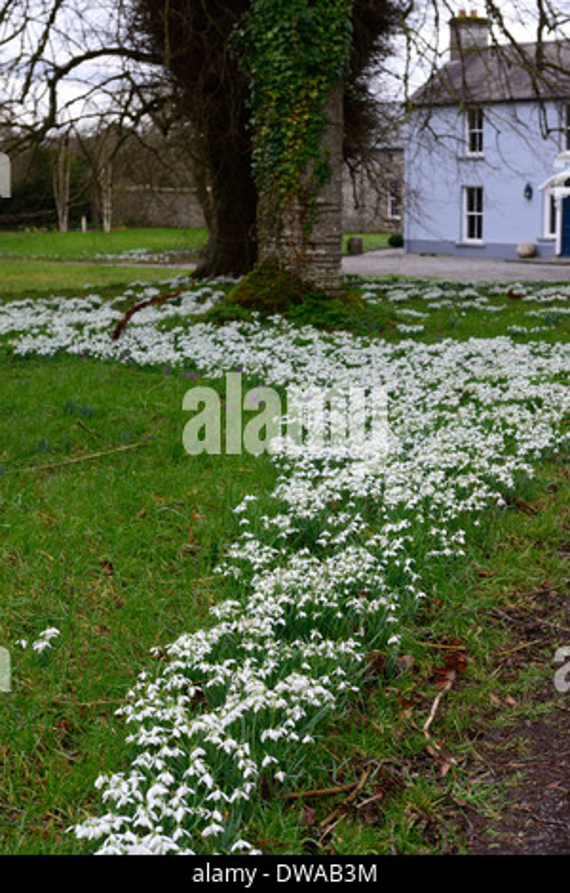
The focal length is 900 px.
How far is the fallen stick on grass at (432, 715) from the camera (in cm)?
296.8
